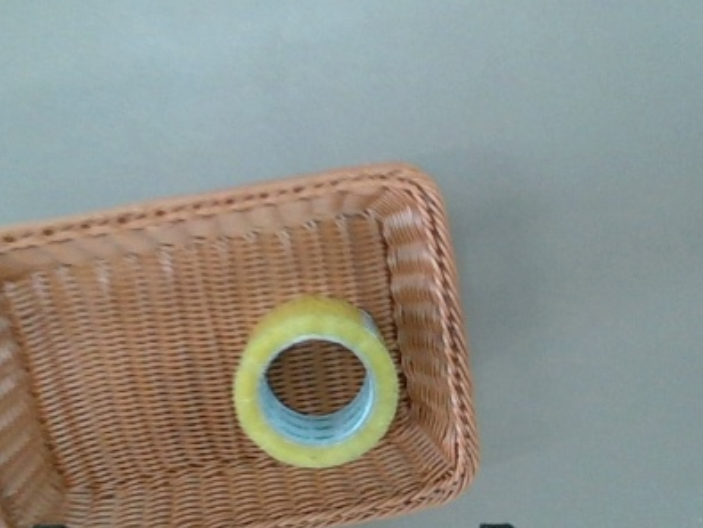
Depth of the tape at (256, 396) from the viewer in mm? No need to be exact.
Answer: Close to 462 millimetres.
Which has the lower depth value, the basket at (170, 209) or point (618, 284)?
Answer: Going with the basket at (170, 209).
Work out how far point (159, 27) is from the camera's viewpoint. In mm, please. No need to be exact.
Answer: 461 millimetres.
